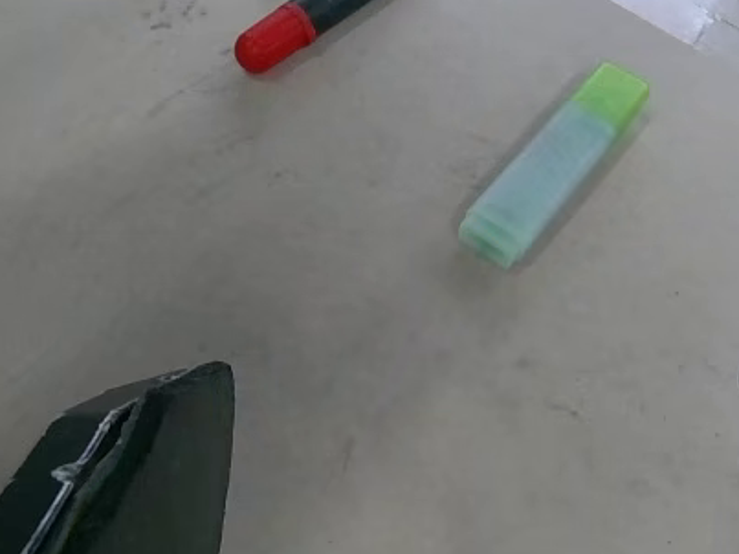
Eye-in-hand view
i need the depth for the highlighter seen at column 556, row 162 23.3 centimeters
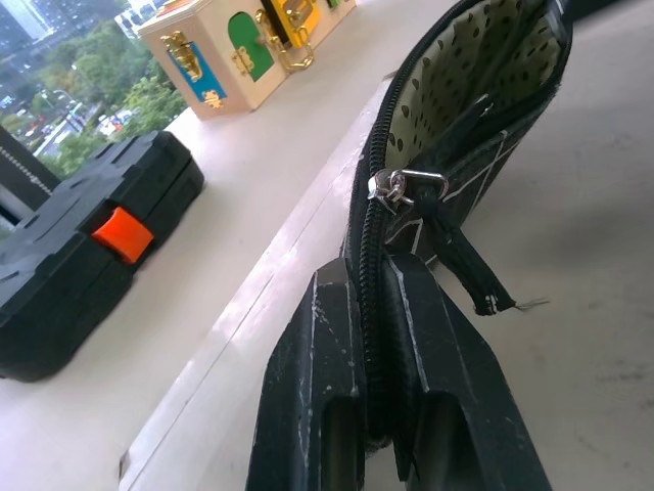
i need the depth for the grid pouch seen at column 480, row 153 11.4 centimeters
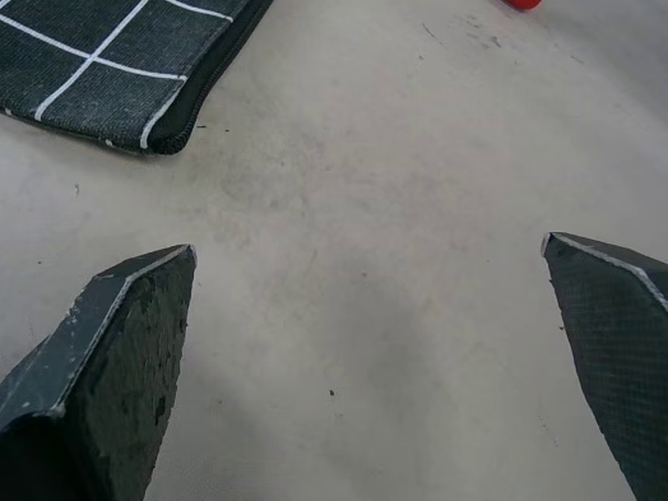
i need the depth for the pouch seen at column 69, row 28 15.6 centimeters
